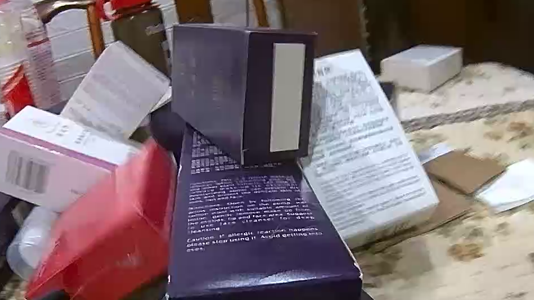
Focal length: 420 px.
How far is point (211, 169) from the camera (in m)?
0.156
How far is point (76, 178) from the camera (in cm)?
25.8
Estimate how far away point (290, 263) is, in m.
0.104
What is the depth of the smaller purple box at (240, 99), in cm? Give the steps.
Actual size ≈ 5.0 cm
Edge pixels: (237, 162), (244, 28)
Apparent size = √((244 − 237)² + (162 − 28)²) = 134 px
Distance = focal length × actual size / apparent size = 420 × 5.0 / 134 = 15.7 cm
